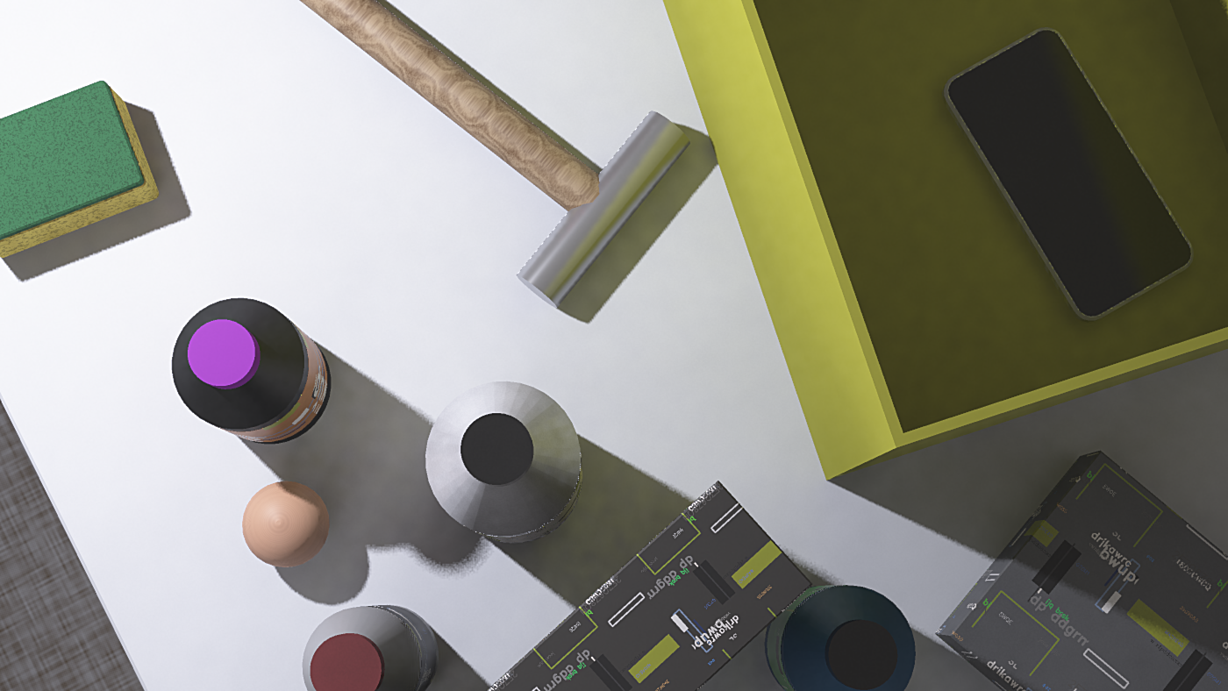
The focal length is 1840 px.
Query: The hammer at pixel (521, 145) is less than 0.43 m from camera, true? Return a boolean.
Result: false
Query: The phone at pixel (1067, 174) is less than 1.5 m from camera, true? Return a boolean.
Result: true
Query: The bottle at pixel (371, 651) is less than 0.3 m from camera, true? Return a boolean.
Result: false
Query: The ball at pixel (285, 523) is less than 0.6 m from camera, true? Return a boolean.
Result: false
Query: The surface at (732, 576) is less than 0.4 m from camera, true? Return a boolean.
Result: false
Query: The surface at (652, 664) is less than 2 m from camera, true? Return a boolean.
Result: true
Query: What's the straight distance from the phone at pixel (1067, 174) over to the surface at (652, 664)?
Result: It comes to 0.376 m.
